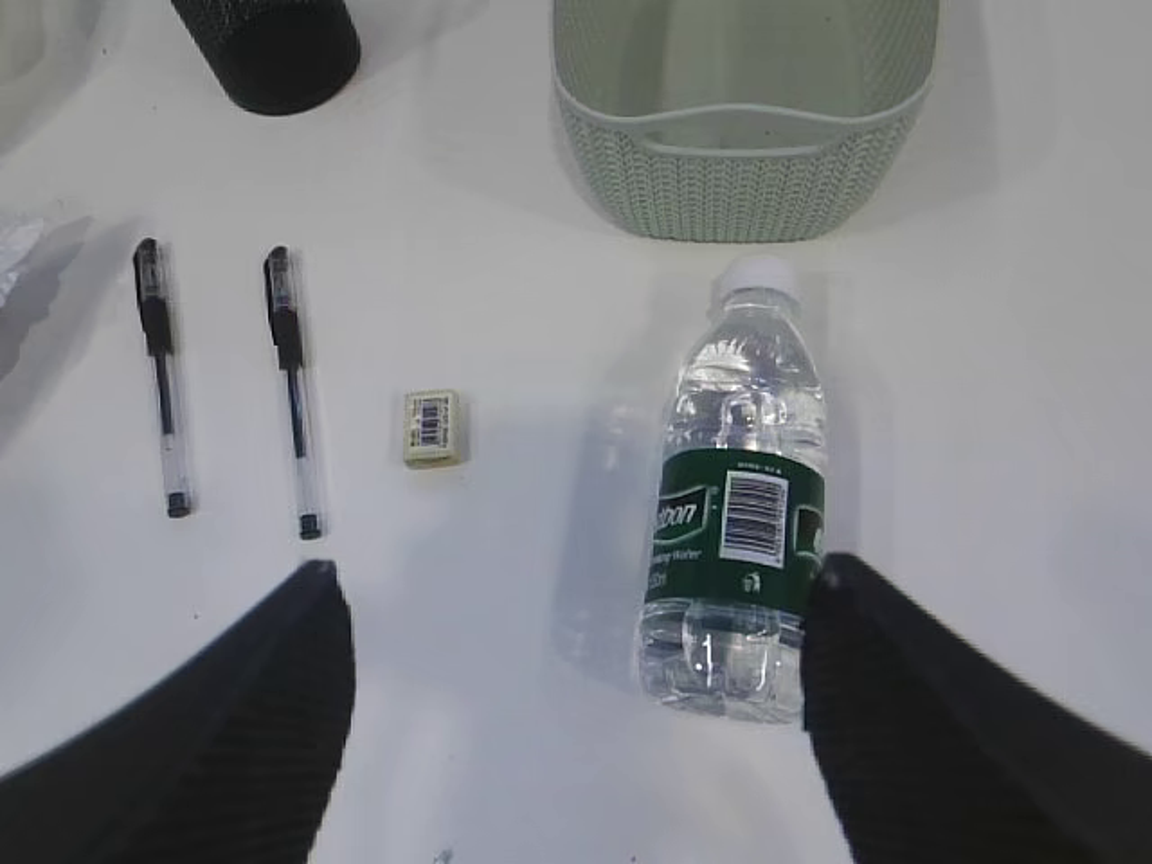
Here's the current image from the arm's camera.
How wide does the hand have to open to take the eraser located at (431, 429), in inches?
1.0in wide.
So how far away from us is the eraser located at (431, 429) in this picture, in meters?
Around 0.374m.
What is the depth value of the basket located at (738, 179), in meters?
I'd say 0.355m.
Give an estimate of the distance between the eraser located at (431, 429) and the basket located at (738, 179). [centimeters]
I get 16.3cm.
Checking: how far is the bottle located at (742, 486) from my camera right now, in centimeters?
About 30.0cm from the camera.
